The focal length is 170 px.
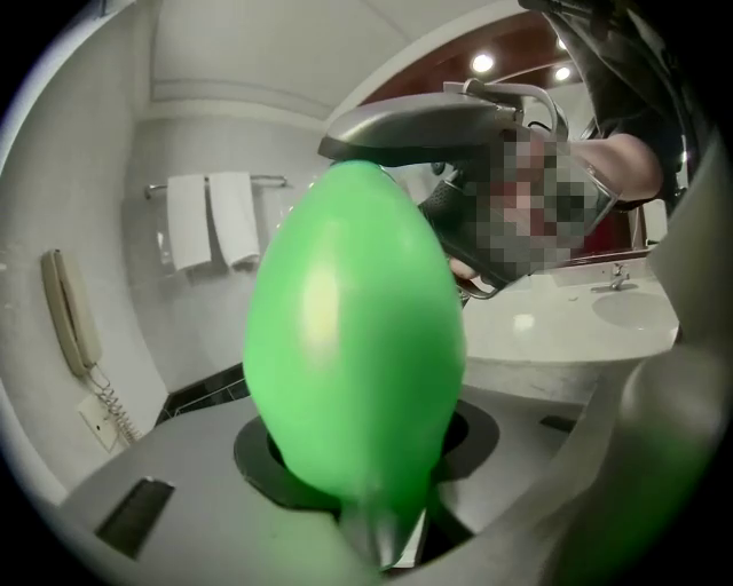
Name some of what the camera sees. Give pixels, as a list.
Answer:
- rail (154,188)

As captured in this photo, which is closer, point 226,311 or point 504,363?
point 504,363

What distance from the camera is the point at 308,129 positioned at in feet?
2.857

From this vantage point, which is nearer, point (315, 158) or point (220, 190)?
point (220, 190)

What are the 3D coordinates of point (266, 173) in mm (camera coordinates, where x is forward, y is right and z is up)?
(696, -481, 562)

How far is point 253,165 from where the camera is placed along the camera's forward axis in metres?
0.651

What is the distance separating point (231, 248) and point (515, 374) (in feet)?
3.058

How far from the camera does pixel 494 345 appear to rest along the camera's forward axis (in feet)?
1.508

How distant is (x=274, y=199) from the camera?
0.727m

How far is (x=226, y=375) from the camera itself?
0.525 m

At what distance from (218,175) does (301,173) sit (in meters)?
0.459

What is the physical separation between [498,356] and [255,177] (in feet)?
3.726

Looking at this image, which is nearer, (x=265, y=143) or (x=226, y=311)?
(x=226, y=311)

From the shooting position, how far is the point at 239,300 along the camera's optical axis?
0.603 meters

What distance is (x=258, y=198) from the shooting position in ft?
2.209

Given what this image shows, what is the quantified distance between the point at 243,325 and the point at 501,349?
0.917m

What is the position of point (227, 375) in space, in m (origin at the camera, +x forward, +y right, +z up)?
(0.528, -0.534, -0.350)

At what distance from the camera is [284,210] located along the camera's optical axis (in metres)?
0.762
